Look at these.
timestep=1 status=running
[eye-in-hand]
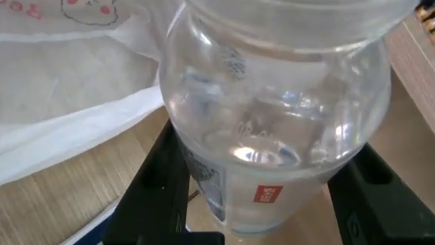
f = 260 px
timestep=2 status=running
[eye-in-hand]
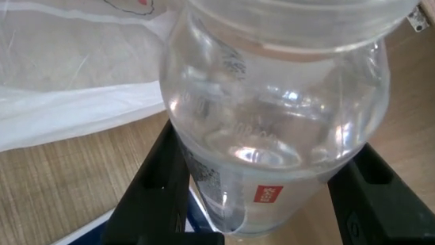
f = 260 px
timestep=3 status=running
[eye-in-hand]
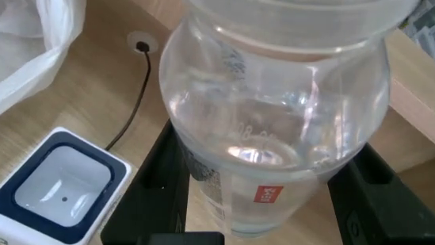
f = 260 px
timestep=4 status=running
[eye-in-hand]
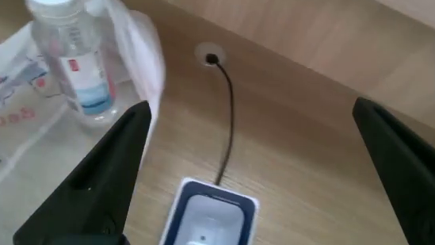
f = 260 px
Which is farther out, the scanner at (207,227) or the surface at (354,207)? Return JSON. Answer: {"answer": "surface at (354,207)"}
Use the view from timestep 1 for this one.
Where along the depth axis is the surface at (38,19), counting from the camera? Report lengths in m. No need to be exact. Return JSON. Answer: {"answer_m": 0.27}
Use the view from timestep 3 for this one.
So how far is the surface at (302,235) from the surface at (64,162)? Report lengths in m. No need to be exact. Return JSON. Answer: {"answer_m": 0.40}
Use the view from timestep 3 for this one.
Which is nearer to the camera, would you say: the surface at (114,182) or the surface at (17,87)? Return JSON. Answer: {"answer": "surface at (17,87)"}
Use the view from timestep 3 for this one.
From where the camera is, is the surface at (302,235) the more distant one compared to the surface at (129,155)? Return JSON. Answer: {"answer": true}
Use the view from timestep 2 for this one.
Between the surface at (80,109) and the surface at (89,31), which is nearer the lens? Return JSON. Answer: {"answer": "surface at (80,109)"}
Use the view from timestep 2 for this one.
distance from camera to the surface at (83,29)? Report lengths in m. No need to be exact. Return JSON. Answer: {"answer_m": 0.26}
